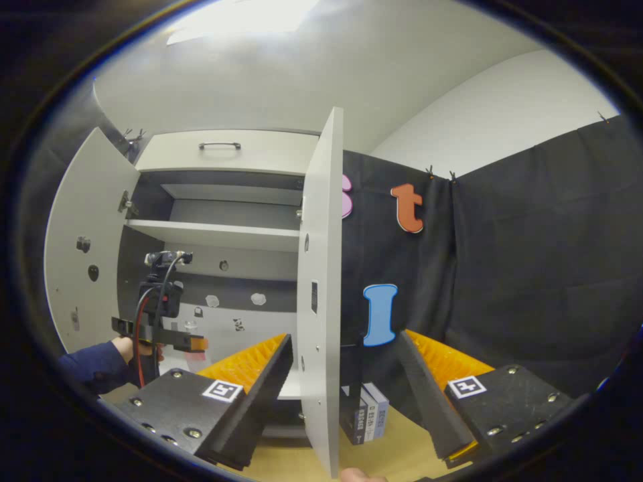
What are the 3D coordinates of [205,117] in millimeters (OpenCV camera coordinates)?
(-1251, -1450, 1632)

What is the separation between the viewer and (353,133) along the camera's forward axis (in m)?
2.05

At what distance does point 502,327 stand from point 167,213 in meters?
1.32

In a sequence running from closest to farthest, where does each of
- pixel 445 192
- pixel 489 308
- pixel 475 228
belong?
pixel 489 308 < pixel 475 228 < pixel 445 192

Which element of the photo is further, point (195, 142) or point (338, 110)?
point (195, 142)

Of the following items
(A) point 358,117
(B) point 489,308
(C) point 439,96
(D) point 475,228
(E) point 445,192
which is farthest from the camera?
(A) point 358,117

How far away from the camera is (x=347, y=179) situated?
2.886ft

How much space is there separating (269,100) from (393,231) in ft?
5.86

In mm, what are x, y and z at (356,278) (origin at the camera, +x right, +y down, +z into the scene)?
(130, 157, 772)

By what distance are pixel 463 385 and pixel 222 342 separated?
770 mm

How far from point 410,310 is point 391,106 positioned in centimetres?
196.7

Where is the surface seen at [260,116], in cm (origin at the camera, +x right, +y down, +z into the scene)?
(-64.6, -141.9, 176.0)

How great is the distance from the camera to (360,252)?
31.56 inches

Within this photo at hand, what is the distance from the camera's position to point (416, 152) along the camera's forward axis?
1.50 metres

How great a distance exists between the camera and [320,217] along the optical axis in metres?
0.24

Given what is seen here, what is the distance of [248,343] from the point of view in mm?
634

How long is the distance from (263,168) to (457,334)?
3.329 feet

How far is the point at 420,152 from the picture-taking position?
1.44 metres

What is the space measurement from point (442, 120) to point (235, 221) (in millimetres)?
1695

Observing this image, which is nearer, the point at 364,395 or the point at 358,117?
the point at 364,395

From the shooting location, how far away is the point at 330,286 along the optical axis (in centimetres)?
18.7

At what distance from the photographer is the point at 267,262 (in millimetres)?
716

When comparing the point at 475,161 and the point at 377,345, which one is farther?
the point at 475,161
